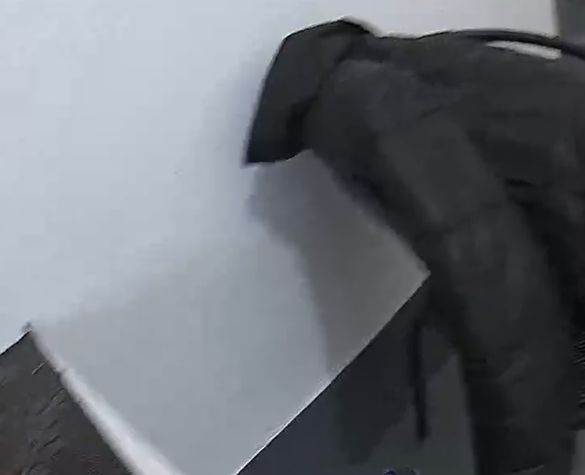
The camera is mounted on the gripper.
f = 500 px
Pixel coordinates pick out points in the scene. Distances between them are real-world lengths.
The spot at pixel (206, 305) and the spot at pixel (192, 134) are 24.0 centimeters apart.
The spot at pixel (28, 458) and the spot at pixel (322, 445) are 62.8 centimeters apart.
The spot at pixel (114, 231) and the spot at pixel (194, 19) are 34.4 centimeters apart.
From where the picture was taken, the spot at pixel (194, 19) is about 69.1 centimeters away.
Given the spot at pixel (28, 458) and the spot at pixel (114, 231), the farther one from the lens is the spot at pixel (114, 231).
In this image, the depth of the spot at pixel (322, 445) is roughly 79.2 centimeters.
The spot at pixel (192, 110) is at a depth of 68.1 centimeters.
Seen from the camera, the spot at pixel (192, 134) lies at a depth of 68.0 centimeters.
